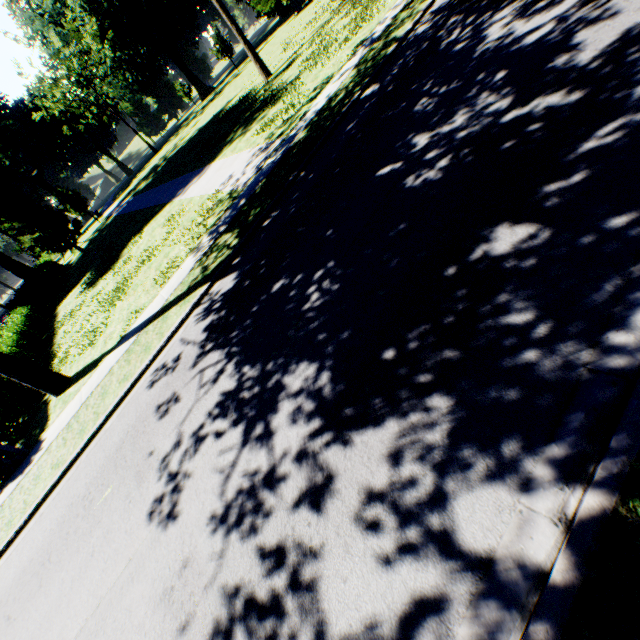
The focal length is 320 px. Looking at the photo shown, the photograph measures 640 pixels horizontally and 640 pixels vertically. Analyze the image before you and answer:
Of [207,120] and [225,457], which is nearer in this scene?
[225,457]

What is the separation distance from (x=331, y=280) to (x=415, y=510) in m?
3.90

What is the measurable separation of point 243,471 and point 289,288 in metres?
3.52

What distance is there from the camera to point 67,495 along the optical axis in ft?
24.3

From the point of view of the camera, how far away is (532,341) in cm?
332

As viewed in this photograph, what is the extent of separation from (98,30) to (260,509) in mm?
77861

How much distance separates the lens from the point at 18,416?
12344mm

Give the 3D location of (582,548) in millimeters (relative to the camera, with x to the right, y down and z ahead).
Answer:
(1859, 1618, 2266)

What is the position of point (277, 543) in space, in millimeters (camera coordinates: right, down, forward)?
(-497, 2614, 3742)

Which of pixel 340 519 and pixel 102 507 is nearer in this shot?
pixel 340 519

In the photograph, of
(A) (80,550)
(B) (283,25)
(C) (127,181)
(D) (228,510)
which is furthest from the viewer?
(C) (127,181)

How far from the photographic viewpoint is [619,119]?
165 inches

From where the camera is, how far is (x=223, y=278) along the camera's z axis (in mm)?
9031

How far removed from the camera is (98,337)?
13.4m

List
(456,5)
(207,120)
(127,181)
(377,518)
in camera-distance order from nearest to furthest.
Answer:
(377,518), (456,5), (207,120), (127,181)

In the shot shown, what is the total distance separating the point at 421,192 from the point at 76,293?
88.0ft

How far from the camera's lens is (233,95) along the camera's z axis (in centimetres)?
3594

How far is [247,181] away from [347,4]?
2071 cm

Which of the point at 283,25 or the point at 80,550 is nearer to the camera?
the point at 80,550

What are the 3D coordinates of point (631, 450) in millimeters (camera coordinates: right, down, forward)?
(2323, 973, 2387)

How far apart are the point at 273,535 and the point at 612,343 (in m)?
4.10

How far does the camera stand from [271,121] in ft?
53.6

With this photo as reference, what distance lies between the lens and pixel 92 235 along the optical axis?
4475 centimetres
